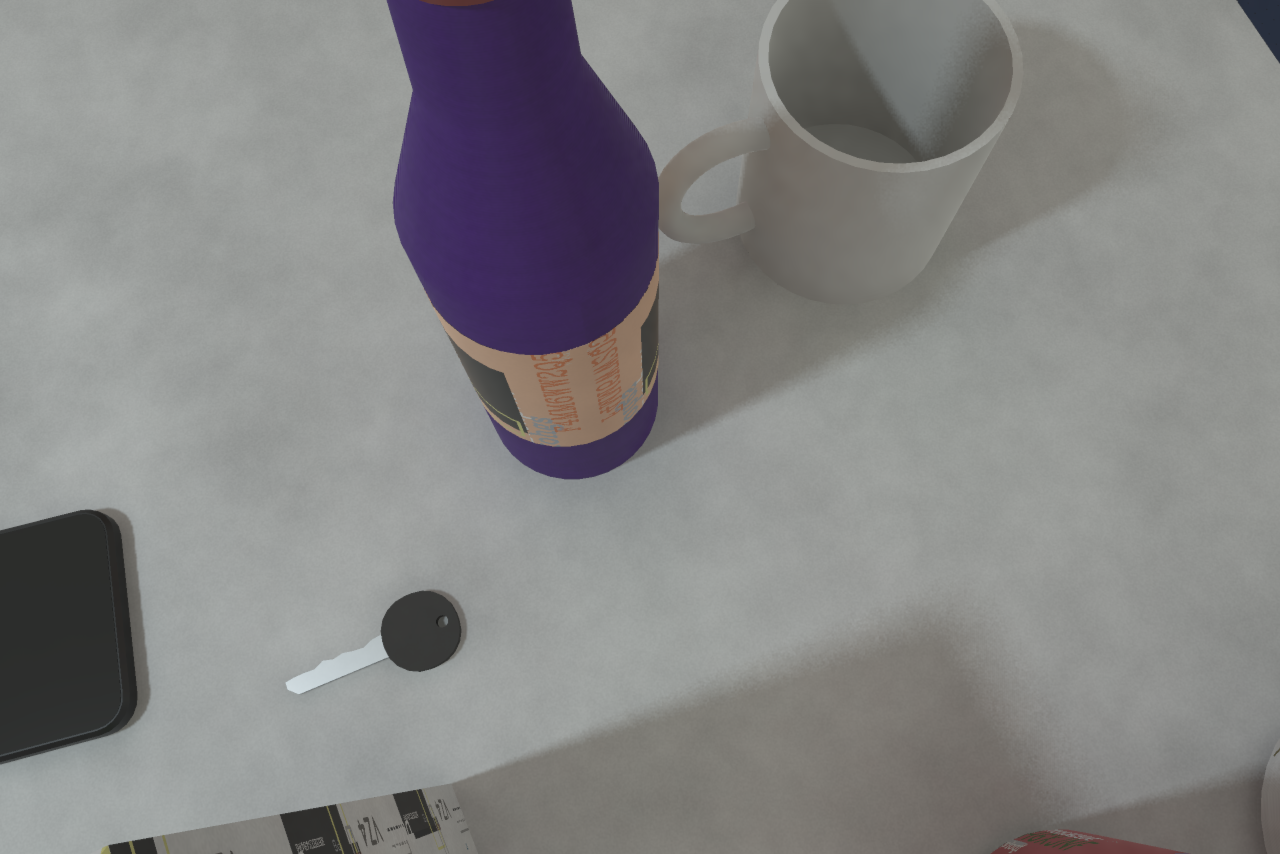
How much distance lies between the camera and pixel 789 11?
1.001 feet

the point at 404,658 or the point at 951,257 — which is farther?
the point at 951,257

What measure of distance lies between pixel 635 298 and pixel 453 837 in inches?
6.53

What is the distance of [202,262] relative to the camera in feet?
1.222

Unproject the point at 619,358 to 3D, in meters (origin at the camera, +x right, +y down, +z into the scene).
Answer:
(-0.005, -0.018, 0.256)

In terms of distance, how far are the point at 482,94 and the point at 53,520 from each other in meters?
0.257

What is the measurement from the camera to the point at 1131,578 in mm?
331

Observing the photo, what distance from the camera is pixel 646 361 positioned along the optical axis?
281 mm

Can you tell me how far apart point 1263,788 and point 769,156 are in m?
0.247

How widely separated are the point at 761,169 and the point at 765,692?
6.67 inches

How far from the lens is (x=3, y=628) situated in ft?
1.060

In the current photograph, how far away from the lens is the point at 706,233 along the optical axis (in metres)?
0.343

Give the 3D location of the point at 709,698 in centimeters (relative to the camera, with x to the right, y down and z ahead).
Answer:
(2.3, 8.8, 32.1)

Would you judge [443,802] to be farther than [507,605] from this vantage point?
No

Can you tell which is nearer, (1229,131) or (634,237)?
(634,237)

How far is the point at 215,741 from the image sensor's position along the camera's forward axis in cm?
31.9

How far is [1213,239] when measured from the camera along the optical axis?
369 millimetres
